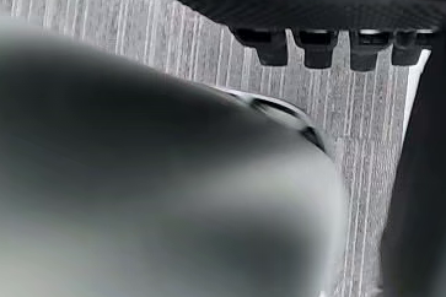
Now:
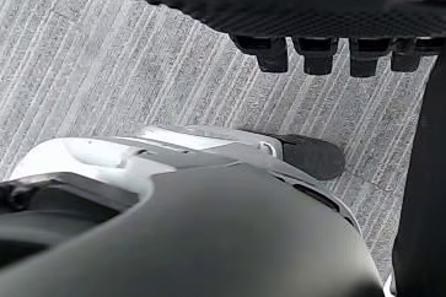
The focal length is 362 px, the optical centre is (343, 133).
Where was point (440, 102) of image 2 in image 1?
on the gripper
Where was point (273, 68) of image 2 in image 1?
on the gripper
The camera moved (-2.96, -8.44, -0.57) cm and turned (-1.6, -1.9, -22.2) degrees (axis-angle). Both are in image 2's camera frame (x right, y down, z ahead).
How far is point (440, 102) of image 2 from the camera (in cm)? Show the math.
Same point in image 1: it moves with the camera, so can't triangulate
Depth: about 6.2 cm
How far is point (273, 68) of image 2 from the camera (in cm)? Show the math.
Same point in image 1: it moves with the camera, so can't triangulate
Depth: about 13.4 cm
